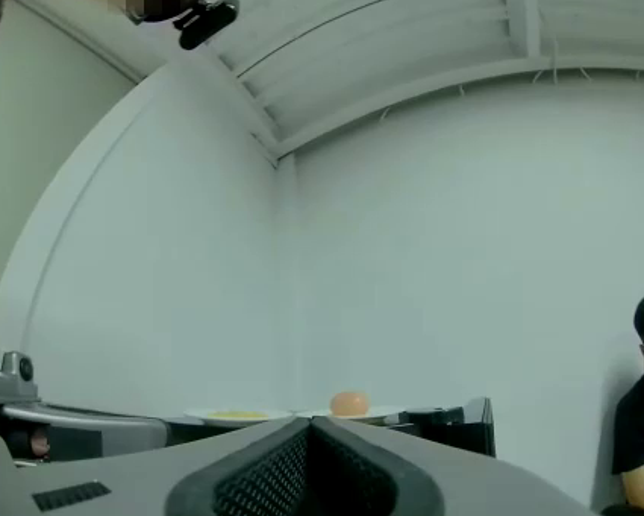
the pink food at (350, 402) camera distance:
11 inches
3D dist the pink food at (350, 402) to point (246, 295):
34 inches
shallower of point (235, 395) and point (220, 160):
point (235, 395)
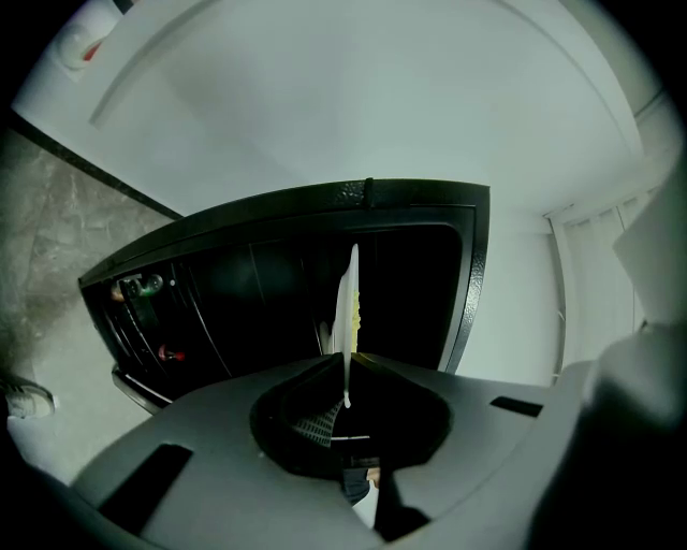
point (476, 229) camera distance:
5 inches
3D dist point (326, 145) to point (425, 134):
13 inches
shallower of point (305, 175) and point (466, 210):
point (466, 210)
